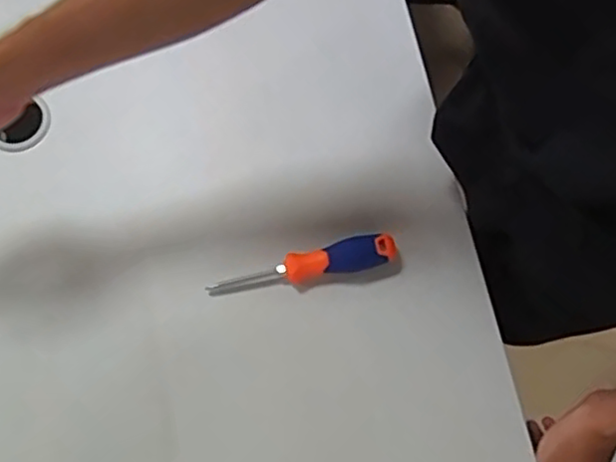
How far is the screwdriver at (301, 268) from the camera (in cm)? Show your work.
Edge pixels: (204, 288), (395, 245)
Actual span across the view ≈ 19.4 cm
Span in the image = √((395 - 204)² + (288 - 245)²) = 196 px
Focal length ≈ 660 px
Distance from the camera = focal length × actual span / span in the image = 660 × 19.4 / 196 = 65.3 cm
